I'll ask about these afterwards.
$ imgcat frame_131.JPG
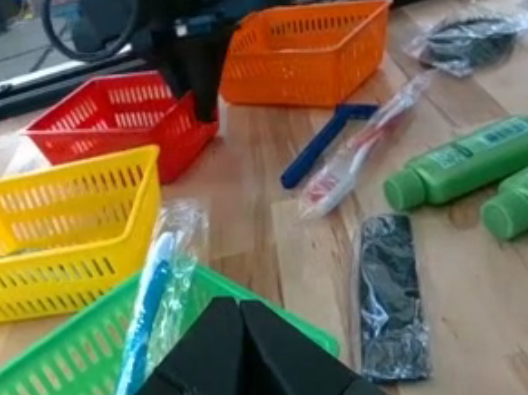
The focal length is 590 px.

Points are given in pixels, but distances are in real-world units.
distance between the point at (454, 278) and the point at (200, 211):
184 mm
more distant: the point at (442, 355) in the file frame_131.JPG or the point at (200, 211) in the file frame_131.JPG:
The point at (200, 211) in the file frame_131.JPG
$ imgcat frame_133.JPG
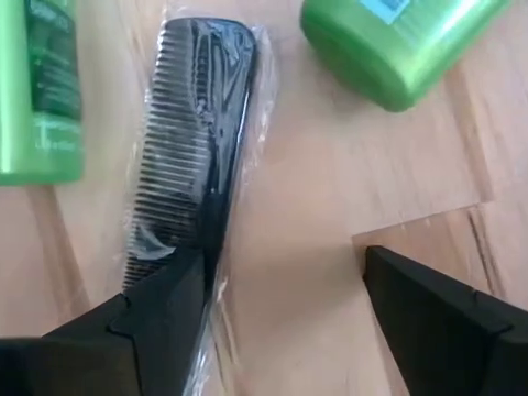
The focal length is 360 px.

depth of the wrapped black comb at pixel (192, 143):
86 mm
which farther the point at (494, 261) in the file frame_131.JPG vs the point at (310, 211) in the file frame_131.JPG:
The point at (310, 211) in the file frame_131.JPG
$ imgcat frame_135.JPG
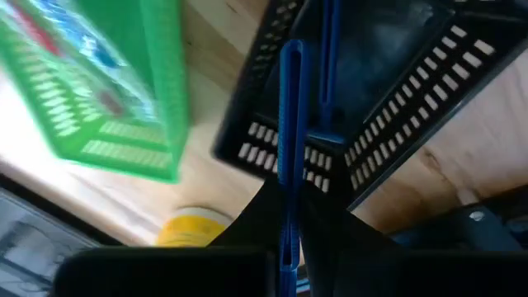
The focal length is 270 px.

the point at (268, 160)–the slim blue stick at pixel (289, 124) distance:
120 mm
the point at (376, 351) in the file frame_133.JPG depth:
94 mm
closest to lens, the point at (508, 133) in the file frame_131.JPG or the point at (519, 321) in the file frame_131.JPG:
The point at (519, 321) in the file frame_131.JPG
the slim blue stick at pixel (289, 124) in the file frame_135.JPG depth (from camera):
89 mm
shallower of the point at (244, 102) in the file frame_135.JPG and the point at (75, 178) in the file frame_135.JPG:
The point at (244, 102) in the file frame_135.JPG
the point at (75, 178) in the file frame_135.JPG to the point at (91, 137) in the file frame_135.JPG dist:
152 mm
